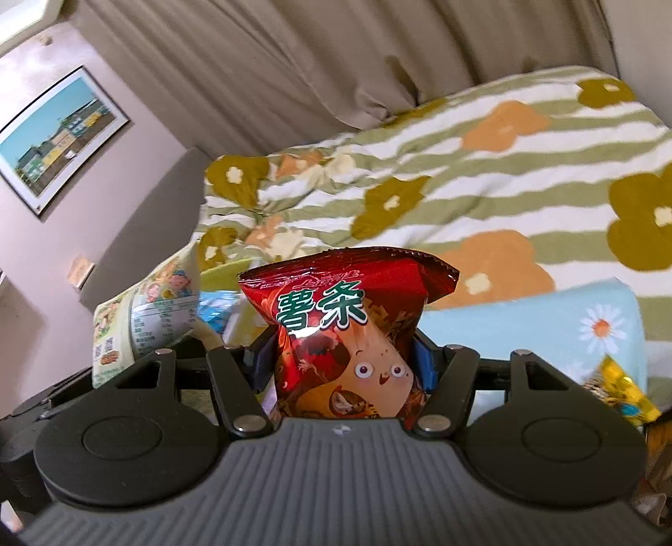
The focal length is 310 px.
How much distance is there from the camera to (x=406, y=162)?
36.47 inches

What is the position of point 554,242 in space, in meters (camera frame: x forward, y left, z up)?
(0.489, -0.406, 0.030)

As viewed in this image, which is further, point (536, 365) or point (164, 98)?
point (164, 98)

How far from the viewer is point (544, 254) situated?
49.2 cm

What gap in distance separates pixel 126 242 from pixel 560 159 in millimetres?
1650

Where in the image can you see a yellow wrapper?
(622, 390)

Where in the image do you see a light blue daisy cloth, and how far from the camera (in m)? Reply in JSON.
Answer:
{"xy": [546, 323], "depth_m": 0.262}

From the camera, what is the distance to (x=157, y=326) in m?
0.16

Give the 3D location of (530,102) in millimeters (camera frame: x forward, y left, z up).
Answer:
(722, -569, 465)

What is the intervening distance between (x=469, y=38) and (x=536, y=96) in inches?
17.36

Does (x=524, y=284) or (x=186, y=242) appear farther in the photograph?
(x=186, y=242)

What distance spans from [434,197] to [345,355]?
2.282ft

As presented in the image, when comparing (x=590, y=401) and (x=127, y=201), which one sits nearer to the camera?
(x=590, y=401)

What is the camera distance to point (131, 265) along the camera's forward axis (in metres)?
1.21

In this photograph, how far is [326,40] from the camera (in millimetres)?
1027

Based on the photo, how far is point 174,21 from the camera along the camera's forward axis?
3.351 feet

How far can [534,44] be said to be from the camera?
807 mm

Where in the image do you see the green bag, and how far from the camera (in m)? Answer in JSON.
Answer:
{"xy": [147, 319], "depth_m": 0.154}

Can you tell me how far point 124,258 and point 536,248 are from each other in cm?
152.2

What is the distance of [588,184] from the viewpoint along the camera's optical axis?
49.2 cm
